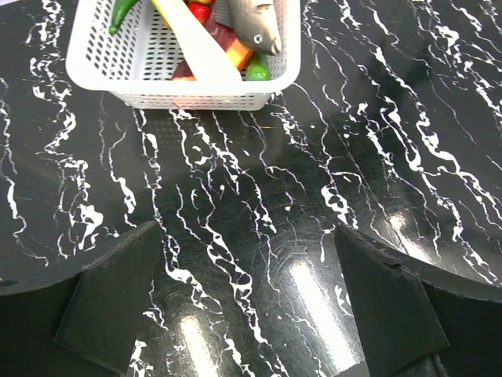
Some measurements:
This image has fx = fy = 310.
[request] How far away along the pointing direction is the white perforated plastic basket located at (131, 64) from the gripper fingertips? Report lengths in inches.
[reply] 13.7 inches from the fingertips.
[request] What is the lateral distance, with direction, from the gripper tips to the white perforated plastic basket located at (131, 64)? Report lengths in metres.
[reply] Probably 0.178 metres to the left.
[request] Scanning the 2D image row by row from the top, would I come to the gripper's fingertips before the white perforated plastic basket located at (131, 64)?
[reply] No.
